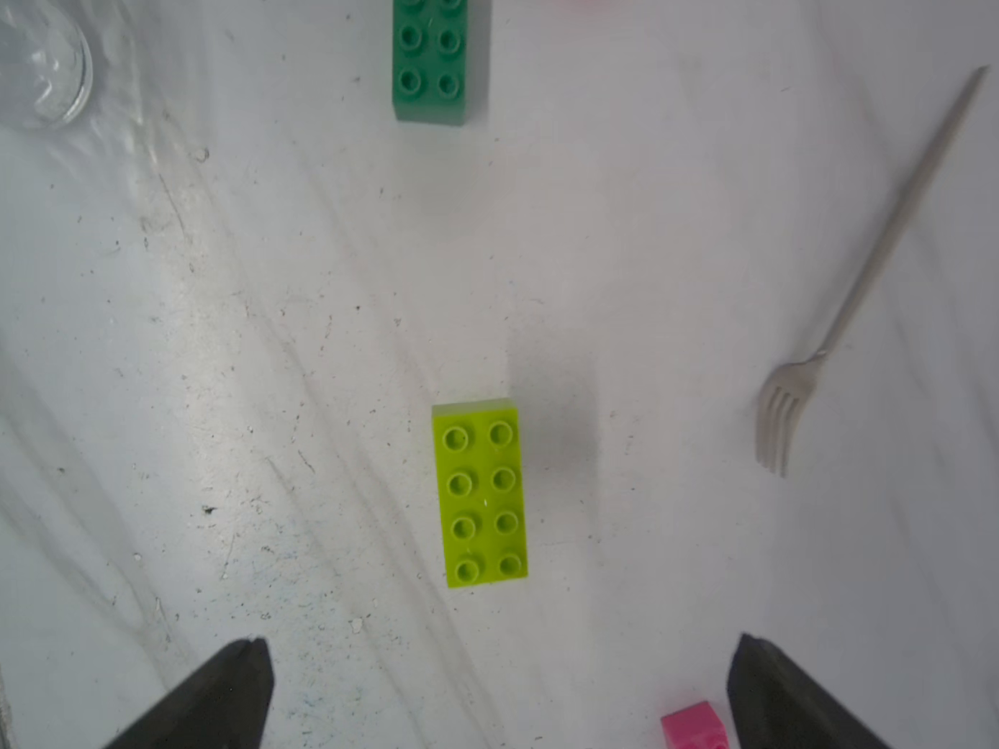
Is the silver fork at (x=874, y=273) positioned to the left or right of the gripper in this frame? right
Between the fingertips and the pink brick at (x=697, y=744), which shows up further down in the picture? the pink brick at (x=697, y=744)
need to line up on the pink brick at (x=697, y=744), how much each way 4.5 inches to the right; 8.2 inches down
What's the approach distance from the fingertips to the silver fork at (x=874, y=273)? 7.9 inches
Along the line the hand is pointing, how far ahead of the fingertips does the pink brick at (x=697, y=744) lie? 4.1 inches
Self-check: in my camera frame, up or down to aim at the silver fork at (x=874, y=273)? up
